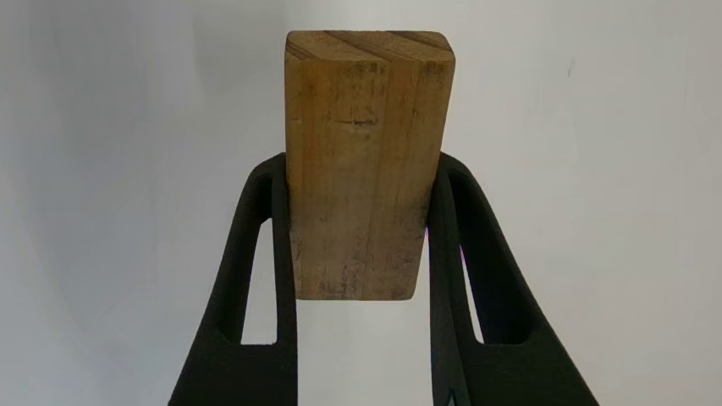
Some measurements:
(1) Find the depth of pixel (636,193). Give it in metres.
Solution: 0.333 m.
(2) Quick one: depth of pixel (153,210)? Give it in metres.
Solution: I'd estimate 0.247 m.
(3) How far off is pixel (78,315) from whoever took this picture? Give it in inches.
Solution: 10.2 in, roughly.
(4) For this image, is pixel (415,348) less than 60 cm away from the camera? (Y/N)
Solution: Y.
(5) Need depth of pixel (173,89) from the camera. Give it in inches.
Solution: Roughly 8.9 in from the viewpoint.
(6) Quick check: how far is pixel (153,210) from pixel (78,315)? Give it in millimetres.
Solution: 69 mm
